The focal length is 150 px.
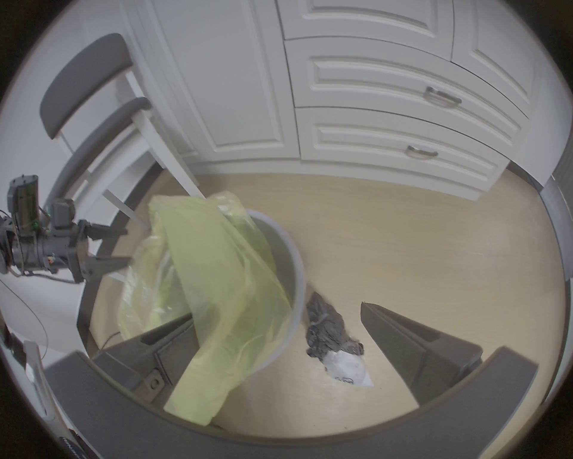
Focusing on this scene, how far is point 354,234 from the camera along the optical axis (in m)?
0.44

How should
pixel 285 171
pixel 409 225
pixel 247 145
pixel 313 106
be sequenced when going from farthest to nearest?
pixel 285 171
pixel 247 145
pixel 409 225
pixel 313 106

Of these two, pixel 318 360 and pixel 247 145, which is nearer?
pixel 318 360

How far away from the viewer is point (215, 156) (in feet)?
1.93

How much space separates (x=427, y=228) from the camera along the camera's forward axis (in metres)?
0.40

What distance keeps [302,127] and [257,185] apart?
11.29 inches

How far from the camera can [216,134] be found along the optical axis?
488 mm

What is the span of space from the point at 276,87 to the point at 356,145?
29.1 centimetres

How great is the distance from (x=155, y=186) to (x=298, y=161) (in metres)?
0.94

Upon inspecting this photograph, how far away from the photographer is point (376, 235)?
0.42 metres

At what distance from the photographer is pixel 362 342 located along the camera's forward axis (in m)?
0.29

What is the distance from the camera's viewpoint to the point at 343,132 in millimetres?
398

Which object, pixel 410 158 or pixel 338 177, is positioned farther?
pixel 338 177

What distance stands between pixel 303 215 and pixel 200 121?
0.51 metres

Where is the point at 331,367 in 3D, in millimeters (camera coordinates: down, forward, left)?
(271, 235, -89)

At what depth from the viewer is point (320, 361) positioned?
0.941 feet

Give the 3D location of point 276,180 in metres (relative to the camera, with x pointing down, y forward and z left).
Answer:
(-0.200, 0.607, 0.038)

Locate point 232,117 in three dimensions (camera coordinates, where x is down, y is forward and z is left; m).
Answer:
(-0.366, 0.421, 0.177)

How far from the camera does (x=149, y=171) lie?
776 millimetres

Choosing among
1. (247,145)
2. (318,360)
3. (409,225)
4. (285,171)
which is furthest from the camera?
(285,171)

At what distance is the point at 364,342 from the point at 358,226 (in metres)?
0.32

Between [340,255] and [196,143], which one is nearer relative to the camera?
[340,255]

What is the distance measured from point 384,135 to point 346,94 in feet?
0.53
